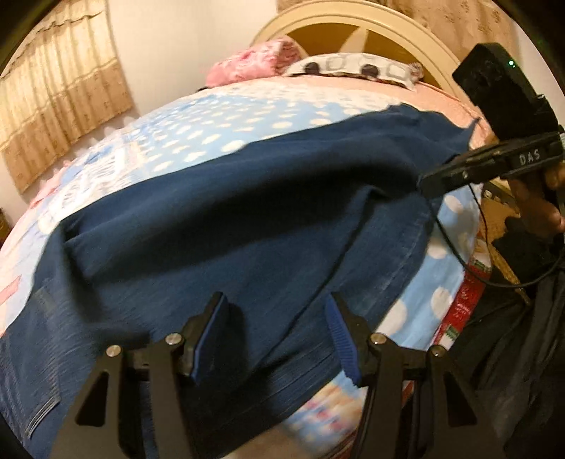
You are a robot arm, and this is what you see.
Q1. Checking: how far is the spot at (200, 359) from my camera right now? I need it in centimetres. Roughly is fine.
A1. 7 cm

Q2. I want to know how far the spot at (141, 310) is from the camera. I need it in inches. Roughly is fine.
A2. 4 in

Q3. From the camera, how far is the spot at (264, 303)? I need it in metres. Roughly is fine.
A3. 0.12 m

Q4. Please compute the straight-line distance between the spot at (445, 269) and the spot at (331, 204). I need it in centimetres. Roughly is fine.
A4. 12 cm

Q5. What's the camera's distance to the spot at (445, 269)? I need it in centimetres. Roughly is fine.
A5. 14 cm

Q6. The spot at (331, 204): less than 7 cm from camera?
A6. no

